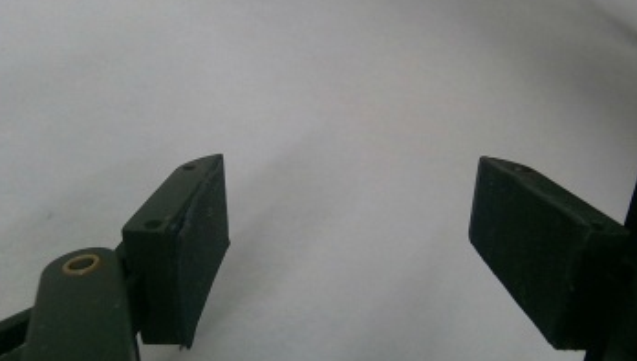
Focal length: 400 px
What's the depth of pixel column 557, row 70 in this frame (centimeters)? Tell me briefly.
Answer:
Roughly 27 cm.
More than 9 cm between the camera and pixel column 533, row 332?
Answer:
Yes.
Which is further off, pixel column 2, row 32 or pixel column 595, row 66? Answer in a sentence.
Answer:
Pixel column 595, row 66 is deeper.
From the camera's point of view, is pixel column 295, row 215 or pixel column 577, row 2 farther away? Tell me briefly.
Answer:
pixel column 577, row 2
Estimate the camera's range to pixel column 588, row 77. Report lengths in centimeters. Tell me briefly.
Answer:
Roughly 28 cm from the viewpoint.
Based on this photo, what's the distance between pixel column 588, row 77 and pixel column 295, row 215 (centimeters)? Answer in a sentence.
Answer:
They're about 25 cm apart.
